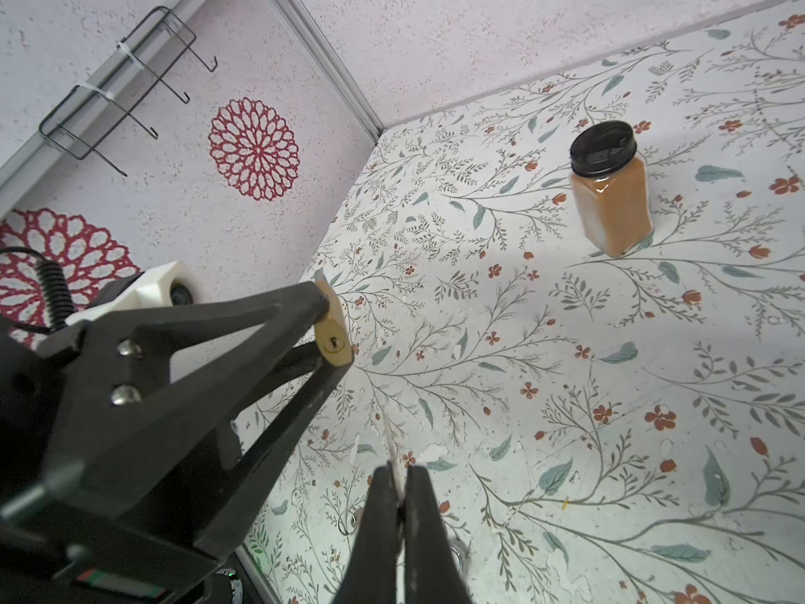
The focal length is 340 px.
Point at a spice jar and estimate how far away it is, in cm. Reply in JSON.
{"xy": [608, 177], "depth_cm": 25.2}
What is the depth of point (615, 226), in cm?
28.3
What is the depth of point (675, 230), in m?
0.294
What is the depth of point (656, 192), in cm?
32.1
